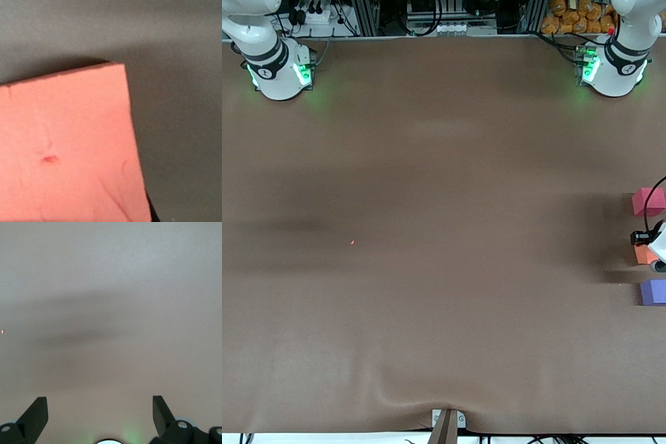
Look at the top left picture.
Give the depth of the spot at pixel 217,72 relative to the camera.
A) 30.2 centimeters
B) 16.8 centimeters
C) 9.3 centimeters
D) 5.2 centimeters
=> B)
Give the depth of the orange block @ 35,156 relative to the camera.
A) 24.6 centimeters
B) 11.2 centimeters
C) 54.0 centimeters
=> B)
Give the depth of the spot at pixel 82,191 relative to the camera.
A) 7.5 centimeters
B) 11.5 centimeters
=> B)
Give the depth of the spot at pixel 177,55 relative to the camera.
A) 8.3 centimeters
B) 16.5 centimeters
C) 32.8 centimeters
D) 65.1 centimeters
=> B)
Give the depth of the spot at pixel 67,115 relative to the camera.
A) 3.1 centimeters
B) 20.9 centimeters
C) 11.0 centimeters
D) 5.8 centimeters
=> C)
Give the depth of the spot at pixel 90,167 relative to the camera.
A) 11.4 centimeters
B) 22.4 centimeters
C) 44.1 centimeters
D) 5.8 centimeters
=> A)
